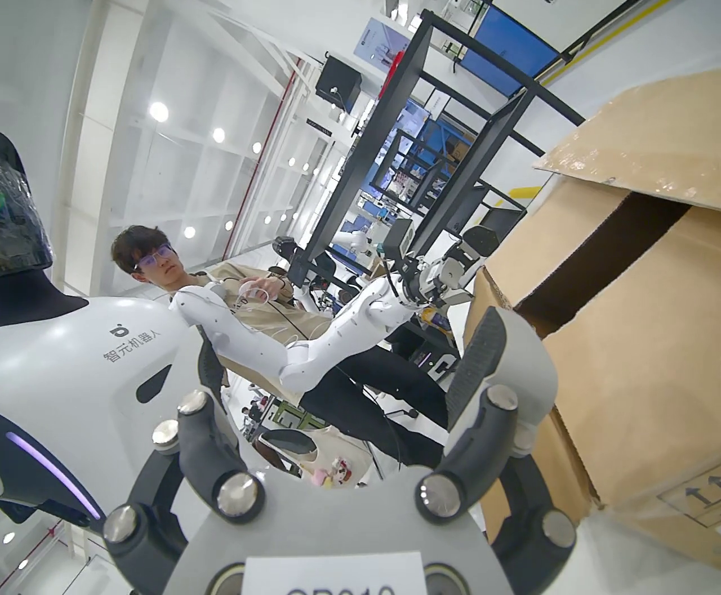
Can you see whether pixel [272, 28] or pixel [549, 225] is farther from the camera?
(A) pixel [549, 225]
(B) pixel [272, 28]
(B)
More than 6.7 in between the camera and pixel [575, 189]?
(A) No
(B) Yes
(B)
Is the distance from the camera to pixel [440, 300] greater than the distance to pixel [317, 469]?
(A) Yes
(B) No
(B)
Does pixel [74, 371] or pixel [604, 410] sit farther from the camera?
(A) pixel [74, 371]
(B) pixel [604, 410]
(A)
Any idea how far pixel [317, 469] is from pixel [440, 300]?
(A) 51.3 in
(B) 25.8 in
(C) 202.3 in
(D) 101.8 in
(A)
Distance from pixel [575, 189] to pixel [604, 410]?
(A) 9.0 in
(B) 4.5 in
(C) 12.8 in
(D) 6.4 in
(A)
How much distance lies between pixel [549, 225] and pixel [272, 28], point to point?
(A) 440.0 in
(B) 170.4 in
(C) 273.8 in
(B)
